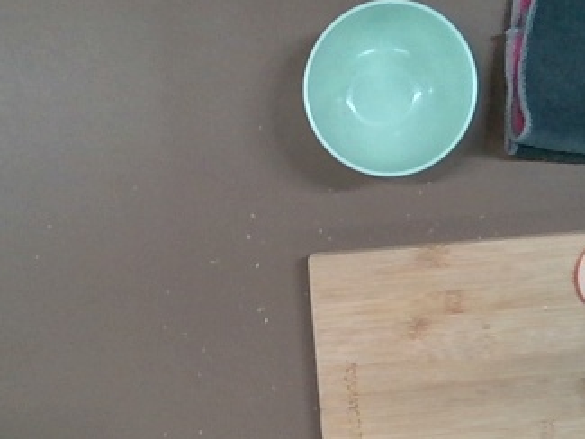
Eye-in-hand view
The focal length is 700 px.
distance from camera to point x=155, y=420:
0.558 metres
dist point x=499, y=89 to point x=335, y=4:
0.139 metres
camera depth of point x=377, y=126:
0.522 metres
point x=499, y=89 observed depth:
0.531 metres
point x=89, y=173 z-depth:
0.541 metres
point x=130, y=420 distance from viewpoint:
0.558 metres
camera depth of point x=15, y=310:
0.551 metres
